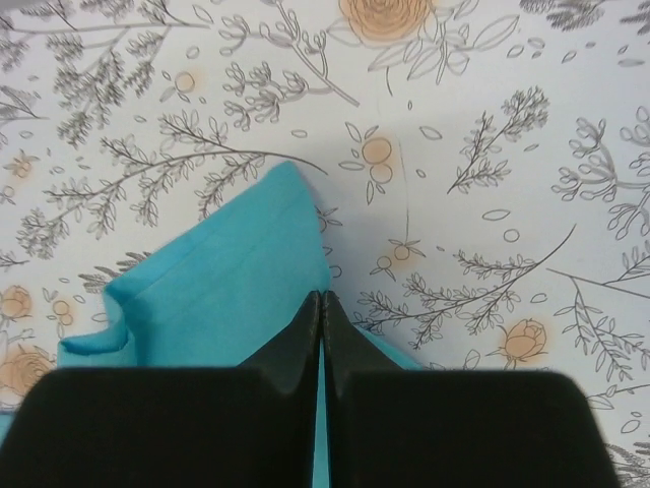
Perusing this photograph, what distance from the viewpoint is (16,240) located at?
0.663 feet

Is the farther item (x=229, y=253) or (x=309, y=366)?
(x=229, y=253)

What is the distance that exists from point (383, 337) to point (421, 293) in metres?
0.027

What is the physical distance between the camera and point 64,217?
19.7cm

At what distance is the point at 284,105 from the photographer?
178 millimetres

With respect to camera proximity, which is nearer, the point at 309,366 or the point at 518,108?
the point at 309,366

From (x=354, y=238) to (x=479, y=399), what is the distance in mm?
150

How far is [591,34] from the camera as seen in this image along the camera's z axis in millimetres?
161

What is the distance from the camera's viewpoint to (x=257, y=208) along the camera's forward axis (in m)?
0.183

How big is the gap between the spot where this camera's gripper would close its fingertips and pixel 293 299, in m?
0.039

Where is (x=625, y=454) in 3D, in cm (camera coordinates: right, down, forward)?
(13.5, 9.3, 17.7)

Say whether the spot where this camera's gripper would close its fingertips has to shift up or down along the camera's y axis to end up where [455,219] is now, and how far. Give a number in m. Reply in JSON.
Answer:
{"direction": "up", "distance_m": 0.032}

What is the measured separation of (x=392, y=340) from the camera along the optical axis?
0.184 meters

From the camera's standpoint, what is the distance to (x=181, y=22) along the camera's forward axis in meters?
0.180

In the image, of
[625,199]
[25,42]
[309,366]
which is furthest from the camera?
[25,42]

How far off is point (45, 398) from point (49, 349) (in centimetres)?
21.6

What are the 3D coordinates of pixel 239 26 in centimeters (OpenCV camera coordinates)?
(-3.9, -9.9, 17.7)

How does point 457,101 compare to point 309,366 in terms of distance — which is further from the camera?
point 457,101

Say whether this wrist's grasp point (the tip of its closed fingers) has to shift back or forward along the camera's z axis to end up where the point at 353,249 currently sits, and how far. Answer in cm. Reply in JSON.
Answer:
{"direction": "forward", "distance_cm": 3.3}

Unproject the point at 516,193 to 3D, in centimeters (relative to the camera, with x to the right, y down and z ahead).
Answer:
(8.2, -2.4, 17.1)

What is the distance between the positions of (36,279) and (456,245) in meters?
0.209

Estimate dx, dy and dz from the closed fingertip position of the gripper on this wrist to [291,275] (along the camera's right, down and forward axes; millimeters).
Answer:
(-14, -7, 34)

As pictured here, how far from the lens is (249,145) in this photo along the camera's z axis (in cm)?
18.2

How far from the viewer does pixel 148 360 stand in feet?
0.660

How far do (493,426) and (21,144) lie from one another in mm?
242

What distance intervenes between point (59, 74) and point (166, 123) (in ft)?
0.194

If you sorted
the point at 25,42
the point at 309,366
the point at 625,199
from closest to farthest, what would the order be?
the point at 309,366 < the point at 625,199 < the point at 25,42
